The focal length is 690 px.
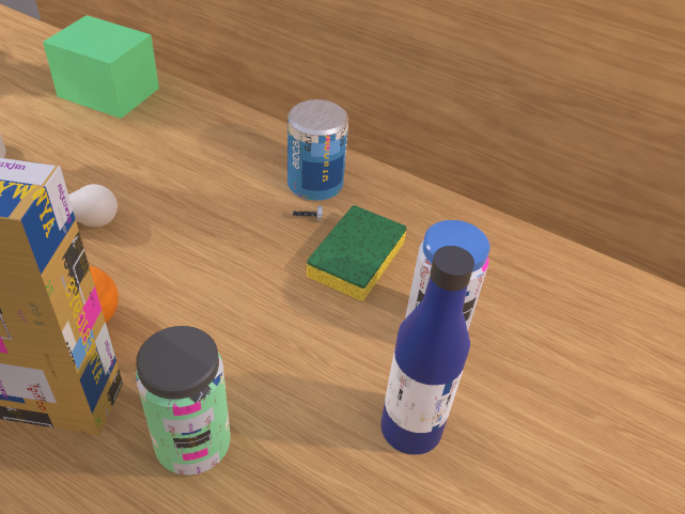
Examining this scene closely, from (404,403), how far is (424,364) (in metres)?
0.06

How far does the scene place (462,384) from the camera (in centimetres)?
70.2

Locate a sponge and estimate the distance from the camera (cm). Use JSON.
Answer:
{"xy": [356, 252], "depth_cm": 78.6}

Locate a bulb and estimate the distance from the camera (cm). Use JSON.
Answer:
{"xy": [93, 205], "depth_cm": 79.2}

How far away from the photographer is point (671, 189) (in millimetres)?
1035

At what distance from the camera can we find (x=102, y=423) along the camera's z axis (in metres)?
0.64

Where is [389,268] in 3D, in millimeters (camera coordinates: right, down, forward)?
(55, 14, 810)

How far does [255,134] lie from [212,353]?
0.51m

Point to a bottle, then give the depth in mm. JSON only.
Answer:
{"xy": [429, 357], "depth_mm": 541}

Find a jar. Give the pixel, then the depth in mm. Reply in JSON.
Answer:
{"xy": [184, 399], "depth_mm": 532}

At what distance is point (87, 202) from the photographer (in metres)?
0.79

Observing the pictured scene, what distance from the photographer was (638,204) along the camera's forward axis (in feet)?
3.54

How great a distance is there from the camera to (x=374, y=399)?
0.68 metres

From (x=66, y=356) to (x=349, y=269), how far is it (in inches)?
12.68

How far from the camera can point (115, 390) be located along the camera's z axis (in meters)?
0.66

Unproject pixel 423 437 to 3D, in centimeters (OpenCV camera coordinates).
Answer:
(7.3, 16.3, 62.1)

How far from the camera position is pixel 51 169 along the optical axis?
18.94 inches

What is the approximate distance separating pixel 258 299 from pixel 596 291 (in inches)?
15.54
